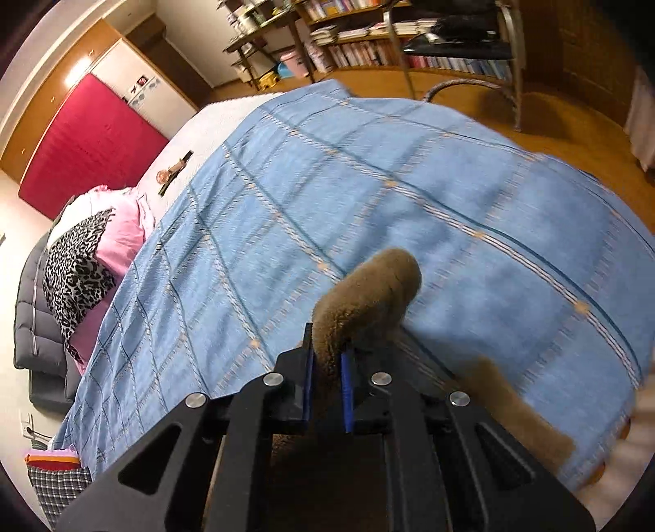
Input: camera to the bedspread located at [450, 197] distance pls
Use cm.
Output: about 24.2 cm
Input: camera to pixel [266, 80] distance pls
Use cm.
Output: about 230.8 cm
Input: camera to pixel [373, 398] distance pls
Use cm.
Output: about 6.8 cm
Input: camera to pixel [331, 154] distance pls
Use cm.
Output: about 35.8 cm
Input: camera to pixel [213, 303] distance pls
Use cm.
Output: about 36.5 cm
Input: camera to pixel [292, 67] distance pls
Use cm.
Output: about 194.9 cm
